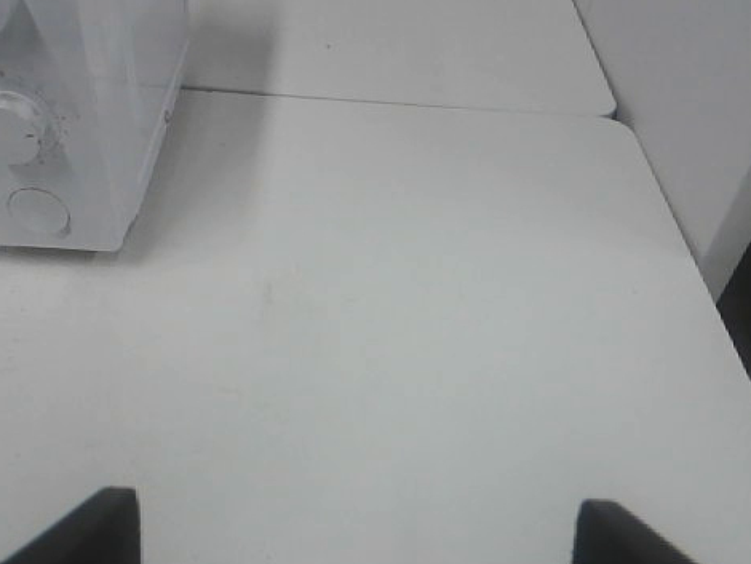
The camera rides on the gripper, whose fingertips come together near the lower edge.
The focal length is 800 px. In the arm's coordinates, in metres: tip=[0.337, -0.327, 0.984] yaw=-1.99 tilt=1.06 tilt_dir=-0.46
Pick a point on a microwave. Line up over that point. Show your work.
Microwave: pixel (11, 106)
Going straight down, the gripper lands: below the picture
Error right in the picture ~ -0.173 m
Error up in the picture ~ 0.324 m
Picture right, in the arm's axes = (cos(yaw), sin(yaw)) = (cos(-1.99), sin(-1.99)) = (-0.407, -0.913)
Picture up, in the arm's axes = (-sin(yaw), cos(yaw)) = (0.913, -0.407)
Move = error right * picture right + error up * picture up = -0.173 * (-0.407, -0.913) + 0.324 * (0.913, -0.407) = (0.366, 0.026) m
New position = tip + move = (0.337, -0.327) + (0.366, 0.026) = (0.703, -0.301) m
Length of the move = sqrt(0.366**2 + 0.026**2) = 0.367 m
Lined up before moving (within 0.02 m)? 0.367 >= 0.02, so no
